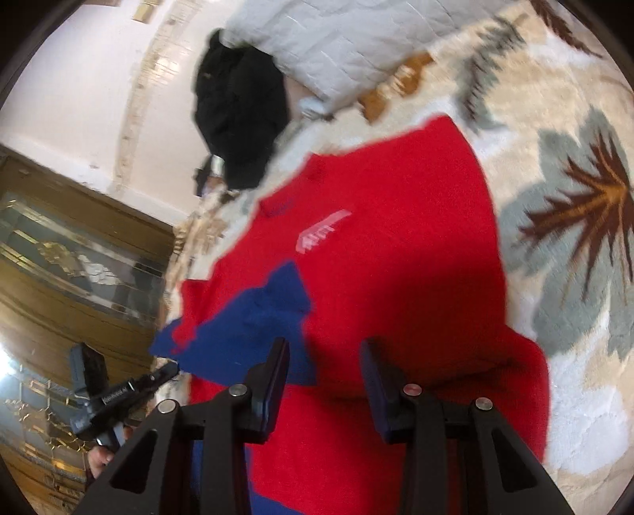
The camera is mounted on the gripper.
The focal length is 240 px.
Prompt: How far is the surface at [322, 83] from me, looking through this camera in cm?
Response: 24.3 centimeters

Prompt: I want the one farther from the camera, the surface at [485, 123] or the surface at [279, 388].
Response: the surface at [485, 123]

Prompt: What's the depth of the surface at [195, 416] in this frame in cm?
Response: 6.7 centimeters

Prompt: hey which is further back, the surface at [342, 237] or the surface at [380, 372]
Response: the surface at [342, 237]

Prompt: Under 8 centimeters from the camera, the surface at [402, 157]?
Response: no

